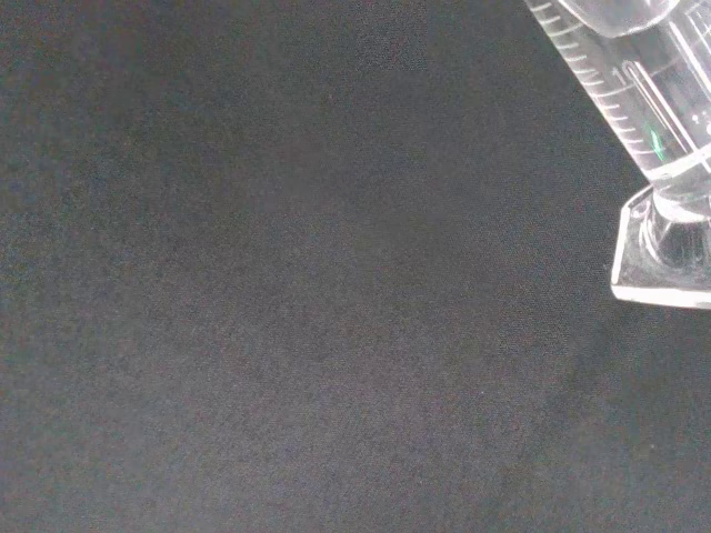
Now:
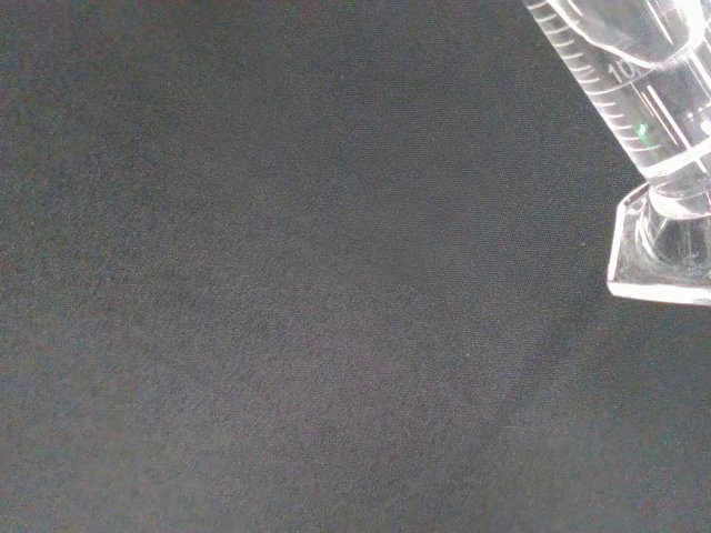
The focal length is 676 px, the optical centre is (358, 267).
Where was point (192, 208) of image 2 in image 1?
[176, 243]
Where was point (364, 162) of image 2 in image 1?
[358, 186]
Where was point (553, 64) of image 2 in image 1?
[558, 72]
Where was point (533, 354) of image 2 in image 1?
[556, 390]
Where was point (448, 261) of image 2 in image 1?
[454, 290]
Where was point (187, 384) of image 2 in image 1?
[177, 433]
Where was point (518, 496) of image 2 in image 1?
out of view
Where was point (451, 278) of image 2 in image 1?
[459, 308]
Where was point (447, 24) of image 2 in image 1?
[439, 36]
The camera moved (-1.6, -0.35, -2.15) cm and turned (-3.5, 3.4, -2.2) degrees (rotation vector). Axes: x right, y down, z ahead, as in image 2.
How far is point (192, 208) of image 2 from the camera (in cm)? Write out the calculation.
Same point in image 1: (176, 243)
Lens distortion: small
Without the rotation = (176, 243) rotated by (3.5, -3.4, 2.2) degrees = (133, 193)
Disparity in x = 133 - 192 = -59 px
Pixels from centre = 133 - 358 = -225 px
Depth = (focal length * move right - pixels from centre * move ahead) / disparity = (676 * (-1.6) - (-225) * (-2.15)) / (-59) = (-1081.6 - 483.75) / (-59) = -1565.35 / (-59) = 26.5 cm
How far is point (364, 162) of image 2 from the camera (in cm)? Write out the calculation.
Same point in image 1: (358, 186)
Lens distortion: small
Without the rotation = (358, 186) rotated by (3.5, -3.4, 2.2) degrees = (322, 143)
Disparity in x = 322 - 364 = -42 px
Pixels from centre = 322 - 358 = -36 px
Depth = (focal length * move right - pixels from centre * move ahead) / disparity = (676 * (-1.6) - (-36) * (-2.15)) / (-42) = (-1081.6 - 77.4) / (-42) = -1159 / (-42) = 27.6 cm
